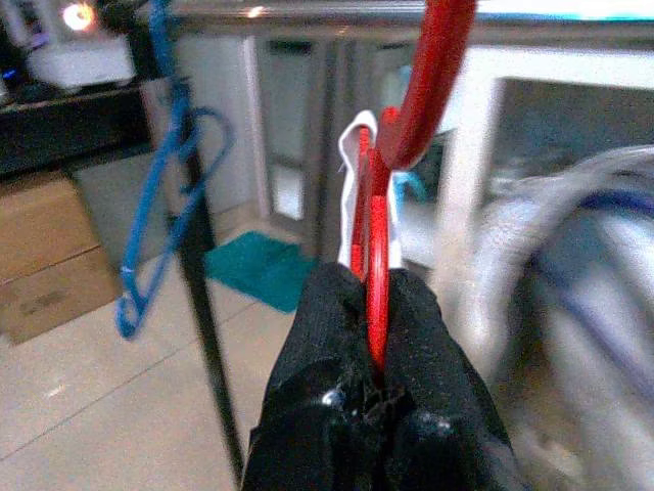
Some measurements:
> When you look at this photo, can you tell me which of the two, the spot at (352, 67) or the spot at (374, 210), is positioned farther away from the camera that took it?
spot at (352, 67)
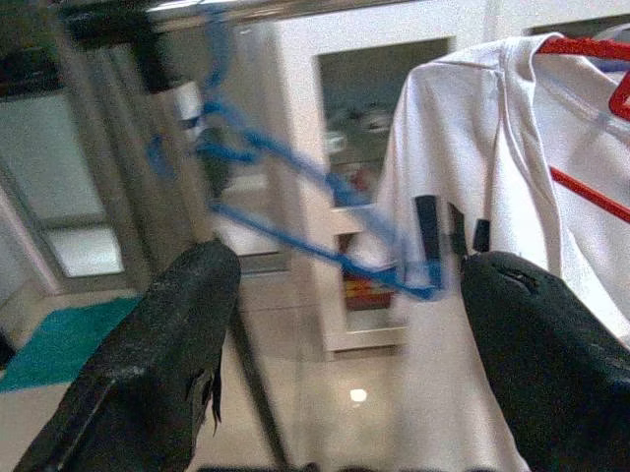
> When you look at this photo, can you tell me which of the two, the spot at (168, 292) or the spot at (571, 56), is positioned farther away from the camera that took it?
spot at (571, 56)
